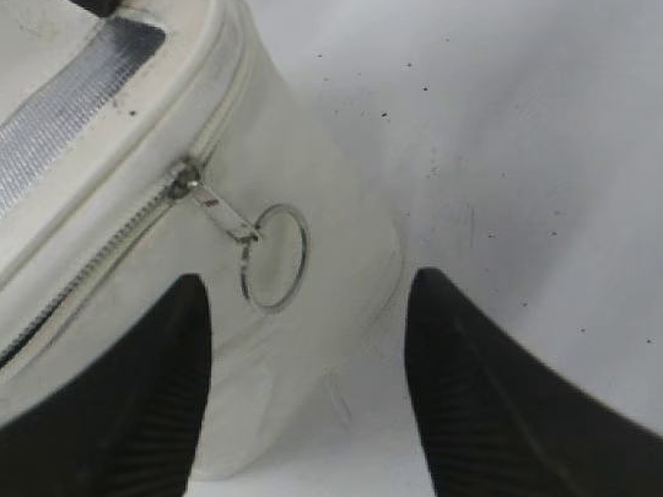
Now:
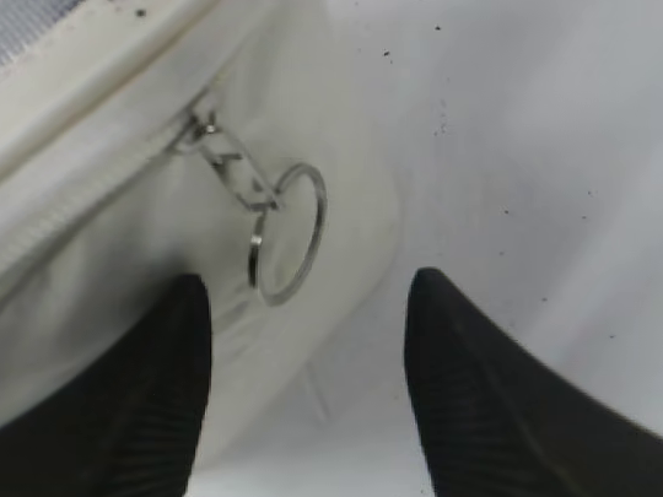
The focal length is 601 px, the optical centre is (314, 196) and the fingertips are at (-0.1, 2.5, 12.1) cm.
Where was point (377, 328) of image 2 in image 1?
[387, 341]
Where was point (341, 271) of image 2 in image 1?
[348, 292]
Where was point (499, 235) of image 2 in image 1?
[487, 254]
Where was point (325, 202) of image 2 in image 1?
[307, 231]
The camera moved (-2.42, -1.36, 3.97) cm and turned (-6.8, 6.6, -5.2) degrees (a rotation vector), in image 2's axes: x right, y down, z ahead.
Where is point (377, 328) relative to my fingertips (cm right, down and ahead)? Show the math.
Same point in image 1: (387, 341)
Lens distortion: small
Corrected for the turn = (387, 341) rotated by (6.8, -6.6, 5.2) degrees = (307, 269)
Parallax in x = 307 - 377 = -70 px
Pixels from centre = 307 - 314 = -7 px
Depth = (focal length · move right - pixels from centre · move ahead) / parallax = (601 · (-2.42) - (-7) · 3.97) / (-70) = (-1454.42 - (-27.79)) / (-70) = -1426.63 / (-70) = 20.4 cm
Right of the camera = (x - centre x) · depth / focal length = (377 - 314) · 20.4 / 601 = 2.1 cm
Down from the camera = (y - centre y) · depth / focal length = (328 - 196) · 20.4 / 601 = 4.5 cm
From the fingertips = (right, down, depth) - fingertips = (2.1, 4.5, 20.4) - (-0.1, 2.5, 12.1) = (2.2, 2.0, 8.3) cm
Between the fingers? no
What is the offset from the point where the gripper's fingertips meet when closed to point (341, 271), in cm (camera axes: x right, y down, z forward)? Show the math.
Same point in image 1: (348, 292)
Lens distortion: small
Corrected for the turn = (348, 292) rotated by (6.8, -6.6, 5.2) degrees = (273, 219)
Parallax in x = 273 - 341 = -68 px
Pixels from centre = 273 - 314 = -41 px
Depth = (focal length · move right - pixels from centre · move ahead) / parallax = (601 · (-2.42) - (-41) · 3.97) / (-68) = (-1454.42 - (-162.77)) / (-68) = -1291.65 / (-68) = 19.0 cm
Right of the camera = (x - centre x) · depth / focal length = (341 - 314) · 19.0 / 601 = 0.9 cm
Down from the camera = (y - centre y) · depth / focal length = (271 - 196) · 19.0 / 601 = 2.4 cm
From the fingertips = (right, down, depth) - fingertips = (0.9, 2.4, 19.0) - (-0.1, 2.5, 12.1) = (1.0, -0.1, 6.9) cm
Between the fingers? no
